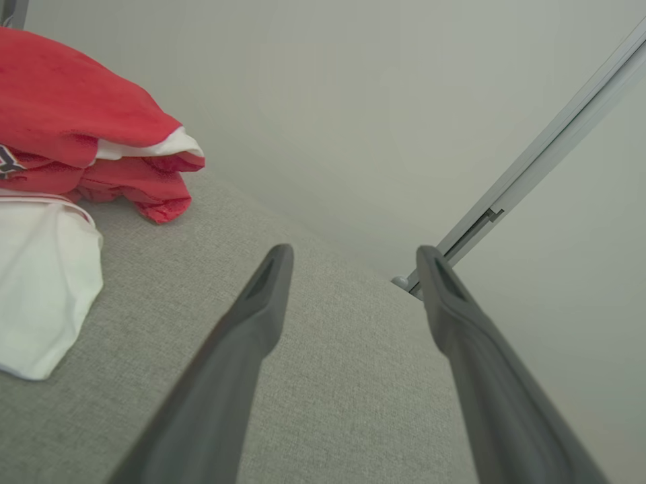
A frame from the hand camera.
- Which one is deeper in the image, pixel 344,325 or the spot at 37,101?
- My answer is pixel 344,325.
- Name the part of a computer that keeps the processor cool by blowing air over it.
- The cooling fan
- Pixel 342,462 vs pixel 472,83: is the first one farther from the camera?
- No.
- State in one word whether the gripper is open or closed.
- Open
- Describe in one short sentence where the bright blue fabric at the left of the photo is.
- The bright fabric at the left is red, not blue, and it's in the upper left above a white cloth.
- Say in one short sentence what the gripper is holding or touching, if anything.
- The gripper isn't holding or touching anything.
